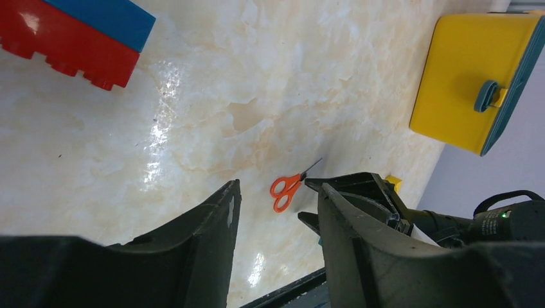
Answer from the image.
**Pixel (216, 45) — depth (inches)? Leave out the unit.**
7.8

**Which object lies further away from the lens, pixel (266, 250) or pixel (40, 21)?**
pixel (266, 250)

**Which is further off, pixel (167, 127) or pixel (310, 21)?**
pixel (310, 21)

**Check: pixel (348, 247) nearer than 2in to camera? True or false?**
False

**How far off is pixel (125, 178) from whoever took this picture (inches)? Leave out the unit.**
7.4

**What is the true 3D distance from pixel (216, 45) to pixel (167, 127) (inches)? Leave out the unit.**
2.7

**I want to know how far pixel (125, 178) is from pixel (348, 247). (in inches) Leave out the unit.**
6.4

